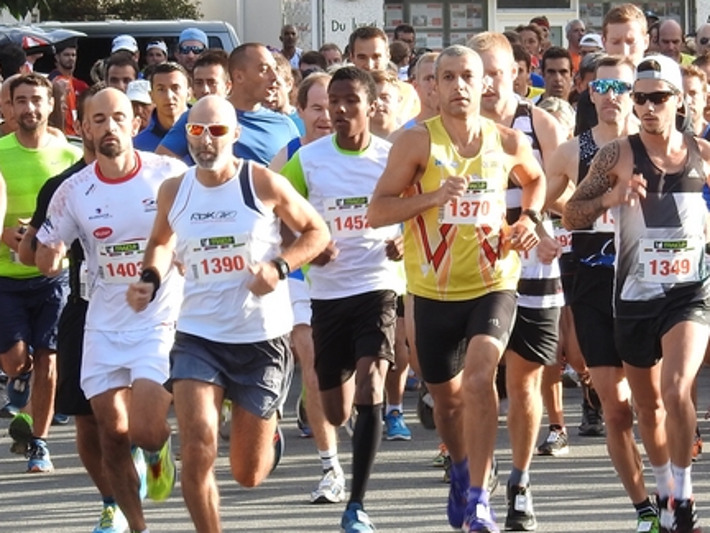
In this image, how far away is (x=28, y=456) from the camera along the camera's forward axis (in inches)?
888

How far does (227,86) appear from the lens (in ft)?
80.7

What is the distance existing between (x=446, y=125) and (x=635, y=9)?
584 centimetres

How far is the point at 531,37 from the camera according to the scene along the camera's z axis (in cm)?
3661

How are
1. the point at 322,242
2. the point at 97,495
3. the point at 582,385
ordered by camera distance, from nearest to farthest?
the point at 322,242, the point at 97,495, the point at 582,385

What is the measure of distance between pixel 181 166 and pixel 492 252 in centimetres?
137

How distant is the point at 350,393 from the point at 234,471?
6.39 feet

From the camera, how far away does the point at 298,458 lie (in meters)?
22.8

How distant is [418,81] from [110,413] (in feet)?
18.0

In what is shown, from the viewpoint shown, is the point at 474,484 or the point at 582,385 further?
the point at 582,385

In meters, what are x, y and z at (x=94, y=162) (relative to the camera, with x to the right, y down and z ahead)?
(-1.07, -0.43, 17.70)

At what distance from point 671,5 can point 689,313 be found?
50714 mm

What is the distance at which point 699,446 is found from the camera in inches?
852

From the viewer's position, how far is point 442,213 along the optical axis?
1804 cm

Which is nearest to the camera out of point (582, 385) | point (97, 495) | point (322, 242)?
point (322, 242)

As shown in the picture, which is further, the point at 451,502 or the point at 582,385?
the point at 582,385

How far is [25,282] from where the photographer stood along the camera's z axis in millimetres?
22291

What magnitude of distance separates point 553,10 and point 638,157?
163ft

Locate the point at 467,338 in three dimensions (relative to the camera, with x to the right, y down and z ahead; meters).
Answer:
(0.47, 0.30, 18.04)

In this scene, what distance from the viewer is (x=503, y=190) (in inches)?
722

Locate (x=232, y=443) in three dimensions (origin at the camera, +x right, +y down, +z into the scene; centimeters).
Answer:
(-48, 69, 1686)

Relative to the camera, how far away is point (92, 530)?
62.1 ft
